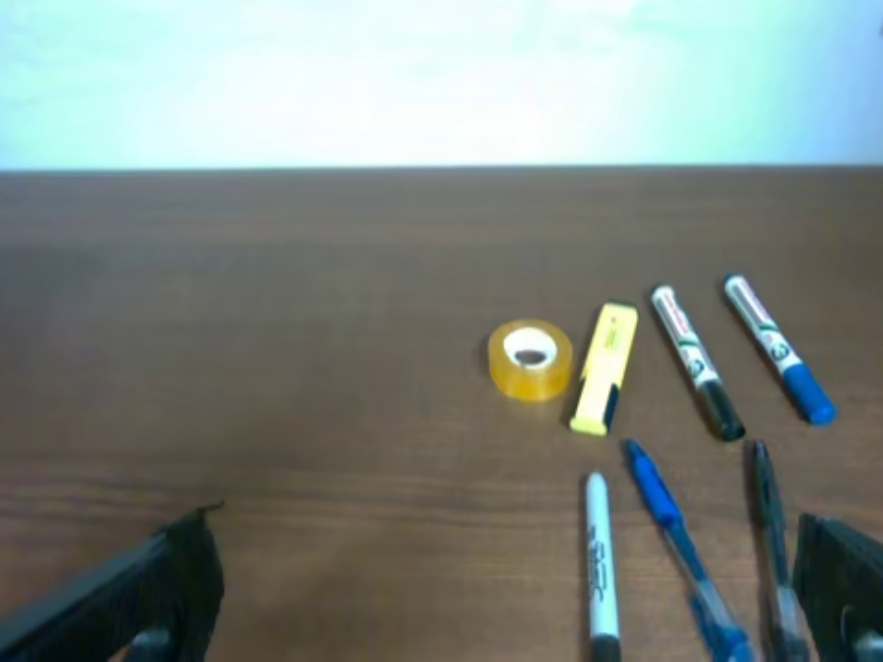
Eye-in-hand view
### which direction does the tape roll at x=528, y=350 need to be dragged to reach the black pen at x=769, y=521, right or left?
right

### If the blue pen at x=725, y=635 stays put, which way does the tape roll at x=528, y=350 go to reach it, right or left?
right

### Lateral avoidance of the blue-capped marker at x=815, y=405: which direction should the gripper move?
left

